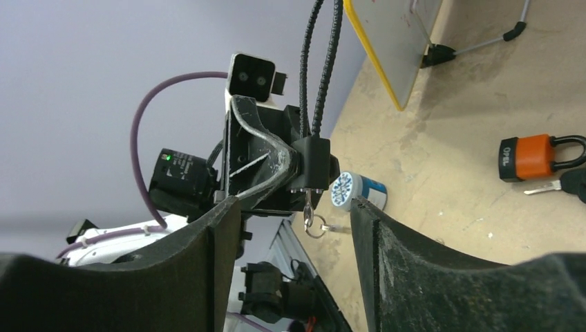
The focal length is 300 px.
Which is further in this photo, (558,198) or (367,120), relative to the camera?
(367,120)

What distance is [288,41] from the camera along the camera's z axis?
69.5 cm

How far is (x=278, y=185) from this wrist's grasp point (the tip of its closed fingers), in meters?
0.046

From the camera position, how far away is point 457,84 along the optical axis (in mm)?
433

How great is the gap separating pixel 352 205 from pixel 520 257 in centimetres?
25.4

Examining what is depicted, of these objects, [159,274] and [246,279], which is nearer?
[159,274]

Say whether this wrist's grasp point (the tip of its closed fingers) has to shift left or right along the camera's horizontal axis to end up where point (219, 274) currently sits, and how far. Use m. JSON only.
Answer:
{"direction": "left", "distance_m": 0.026}

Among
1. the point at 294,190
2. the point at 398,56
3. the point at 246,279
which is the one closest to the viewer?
the point at 294,190

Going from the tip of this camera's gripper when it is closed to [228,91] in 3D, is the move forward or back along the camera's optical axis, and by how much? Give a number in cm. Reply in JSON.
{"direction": "forward", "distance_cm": 14.0}

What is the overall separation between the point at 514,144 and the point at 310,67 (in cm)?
51.2

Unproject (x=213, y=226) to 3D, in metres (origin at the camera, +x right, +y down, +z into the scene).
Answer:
(-0.029, 0.019, 0.100)

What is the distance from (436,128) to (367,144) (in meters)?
0.168

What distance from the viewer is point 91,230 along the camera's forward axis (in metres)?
0.424

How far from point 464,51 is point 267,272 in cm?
46.9

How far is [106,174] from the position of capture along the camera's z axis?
0.671 meters

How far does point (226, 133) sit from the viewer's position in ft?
0.866

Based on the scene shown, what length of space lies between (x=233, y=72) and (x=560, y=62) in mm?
340

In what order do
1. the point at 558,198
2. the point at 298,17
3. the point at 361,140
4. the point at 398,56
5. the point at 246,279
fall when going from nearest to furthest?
the point at 558,198
the point at 398,56
the point at 246,279
the point at 361,140
the point at 298,17

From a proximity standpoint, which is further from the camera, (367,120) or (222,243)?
(367,120)

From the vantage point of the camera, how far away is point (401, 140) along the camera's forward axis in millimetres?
504

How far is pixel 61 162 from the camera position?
2.100 ft

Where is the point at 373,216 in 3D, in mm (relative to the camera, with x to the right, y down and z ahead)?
(28, 17, 112)

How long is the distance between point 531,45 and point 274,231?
2.242 ft

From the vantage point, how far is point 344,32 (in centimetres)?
72.3

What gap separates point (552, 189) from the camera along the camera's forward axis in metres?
0.281

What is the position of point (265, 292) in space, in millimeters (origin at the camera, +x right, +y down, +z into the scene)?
(-55, 202, 499)

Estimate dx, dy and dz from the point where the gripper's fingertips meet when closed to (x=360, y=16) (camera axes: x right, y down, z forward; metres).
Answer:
(0.060, -0.161, 0.132)
